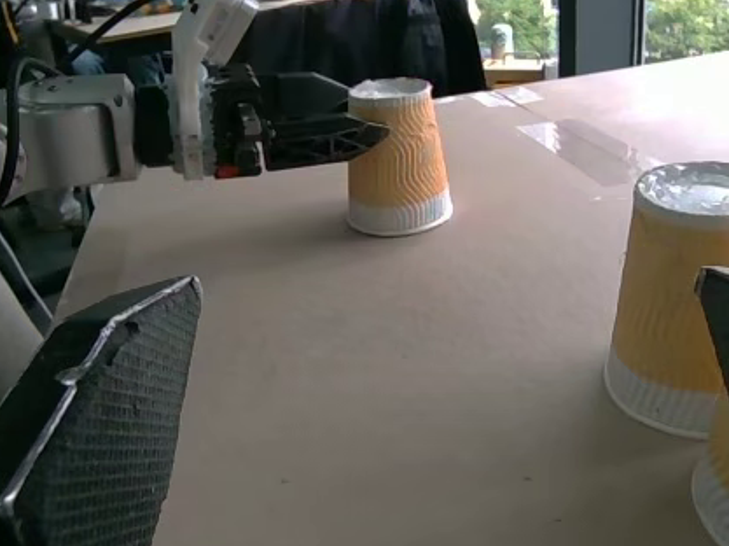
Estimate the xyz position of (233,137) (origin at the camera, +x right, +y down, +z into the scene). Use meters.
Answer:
(-0.073, -0.075, 0.391)

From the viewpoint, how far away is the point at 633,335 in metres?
0.28

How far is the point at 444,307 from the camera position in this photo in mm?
370

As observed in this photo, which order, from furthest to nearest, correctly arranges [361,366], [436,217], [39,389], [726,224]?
[436,217]
[361,366]
[726,224]
[39,389]

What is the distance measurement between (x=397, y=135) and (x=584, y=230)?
129 mm

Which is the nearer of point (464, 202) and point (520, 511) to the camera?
point (520, 511)

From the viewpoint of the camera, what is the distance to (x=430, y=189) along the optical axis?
446 millimetres

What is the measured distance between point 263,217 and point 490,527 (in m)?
0.30

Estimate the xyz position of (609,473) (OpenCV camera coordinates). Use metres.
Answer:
(0.086, 0.070, 0.253)

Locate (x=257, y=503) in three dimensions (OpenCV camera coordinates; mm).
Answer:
(-38, 82, 263)

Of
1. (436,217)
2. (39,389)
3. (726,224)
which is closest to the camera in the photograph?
(39,389)

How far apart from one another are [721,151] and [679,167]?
30.9 cm

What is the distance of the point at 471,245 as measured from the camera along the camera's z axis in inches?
16.82

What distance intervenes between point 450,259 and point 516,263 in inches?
1.50

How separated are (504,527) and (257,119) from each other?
0.810 feet

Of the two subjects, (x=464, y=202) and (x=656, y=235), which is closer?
(x=656, y=235)

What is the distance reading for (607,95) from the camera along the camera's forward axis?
68.7 centimetres

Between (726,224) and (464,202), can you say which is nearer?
(726,224)

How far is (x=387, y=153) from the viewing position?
1.408ft

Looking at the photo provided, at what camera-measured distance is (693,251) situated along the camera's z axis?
9.61 inches

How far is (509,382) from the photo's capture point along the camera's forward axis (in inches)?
12.17

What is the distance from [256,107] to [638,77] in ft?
1.66

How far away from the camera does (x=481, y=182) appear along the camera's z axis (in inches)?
20.32
